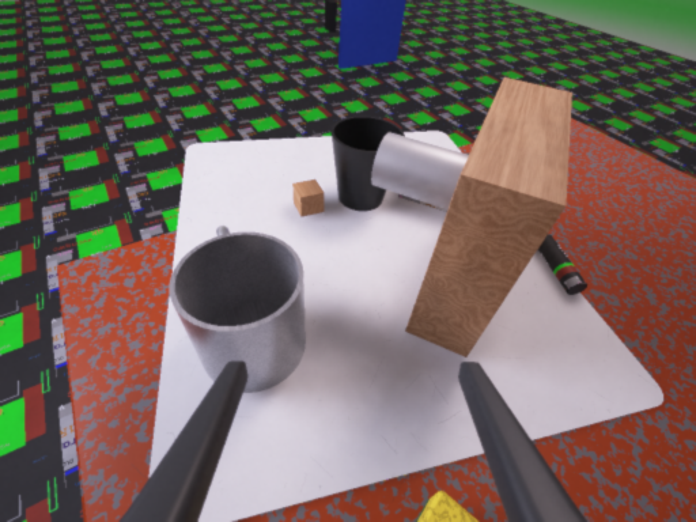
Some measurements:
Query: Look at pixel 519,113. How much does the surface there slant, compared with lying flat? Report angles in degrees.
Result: Approx. 0°
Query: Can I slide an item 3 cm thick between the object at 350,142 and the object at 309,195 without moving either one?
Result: No
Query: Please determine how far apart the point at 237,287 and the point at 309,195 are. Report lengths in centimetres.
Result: Approx. 13 cm
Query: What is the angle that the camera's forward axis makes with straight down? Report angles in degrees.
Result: Approx. 43°
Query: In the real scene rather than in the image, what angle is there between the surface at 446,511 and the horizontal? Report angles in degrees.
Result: Approx. 0°
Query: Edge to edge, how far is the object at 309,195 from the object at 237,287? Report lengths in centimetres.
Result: Approx. 10 cm
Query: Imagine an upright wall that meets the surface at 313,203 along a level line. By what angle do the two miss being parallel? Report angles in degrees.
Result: Approx. 1°
